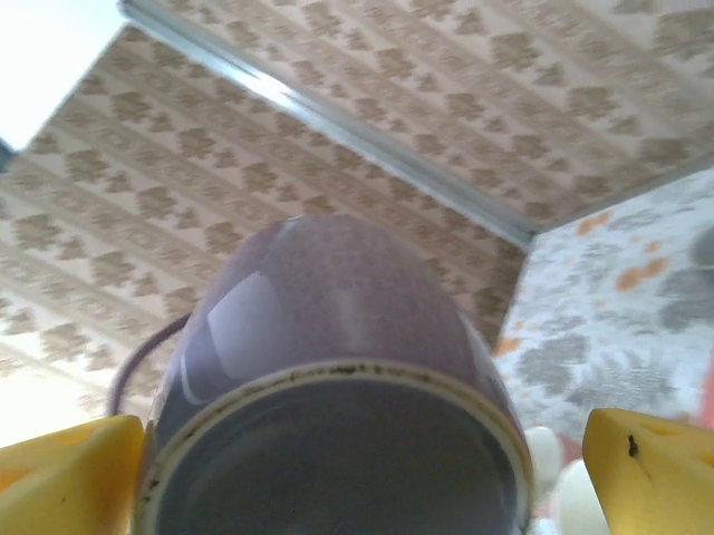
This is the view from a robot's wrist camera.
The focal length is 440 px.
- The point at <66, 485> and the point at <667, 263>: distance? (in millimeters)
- 661 mm
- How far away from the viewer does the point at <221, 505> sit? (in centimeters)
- 7.8 cm
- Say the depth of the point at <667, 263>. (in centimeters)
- 55.7 cm
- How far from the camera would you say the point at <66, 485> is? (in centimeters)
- 6.9 cm
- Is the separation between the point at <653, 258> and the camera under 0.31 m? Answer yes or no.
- no
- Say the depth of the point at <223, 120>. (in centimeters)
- 85.8 cm
